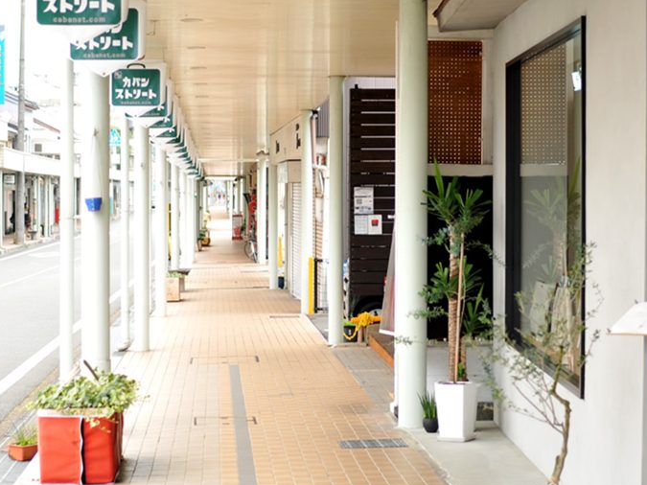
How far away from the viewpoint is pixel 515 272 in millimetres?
9488

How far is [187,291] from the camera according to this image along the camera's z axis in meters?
26.8

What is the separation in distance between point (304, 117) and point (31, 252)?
81.1 feet

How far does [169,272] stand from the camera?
24661mm

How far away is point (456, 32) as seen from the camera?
1058 centimetres

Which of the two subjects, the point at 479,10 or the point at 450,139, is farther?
the point at 450,139

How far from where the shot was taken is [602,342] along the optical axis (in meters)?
6.63

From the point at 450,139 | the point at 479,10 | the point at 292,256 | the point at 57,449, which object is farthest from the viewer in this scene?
the point at 292,256

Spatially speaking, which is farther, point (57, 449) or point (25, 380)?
point (25, 380)

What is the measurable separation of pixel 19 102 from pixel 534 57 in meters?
41.2

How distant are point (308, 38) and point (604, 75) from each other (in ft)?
20.2

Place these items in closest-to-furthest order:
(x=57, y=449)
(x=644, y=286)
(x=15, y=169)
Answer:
(x=644, y=286) < (x=57, y=449) < (x=15, y=169)

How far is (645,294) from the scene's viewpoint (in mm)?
5873

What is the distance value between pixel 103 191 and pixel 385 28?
12.9 feet

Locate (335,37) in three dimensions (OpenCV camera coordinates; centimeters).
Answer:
(13, -223, 1240)

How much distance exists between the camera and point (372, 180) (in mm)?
16578

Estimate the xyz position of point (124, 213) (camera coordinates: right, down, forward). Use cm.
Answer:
(-263, -39, 1482)

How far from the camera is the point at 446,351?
14574mm

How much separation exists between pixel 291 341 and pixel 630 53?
11.1 metres

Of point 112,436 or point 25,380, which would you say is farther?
point 25,380

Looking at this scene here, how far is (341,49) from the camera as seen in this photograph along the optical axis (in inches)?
522

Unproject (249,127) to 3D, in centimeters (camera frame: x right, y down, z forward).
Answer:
(-171, -267, 2618)

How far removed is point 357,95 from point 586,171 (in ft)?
31.5
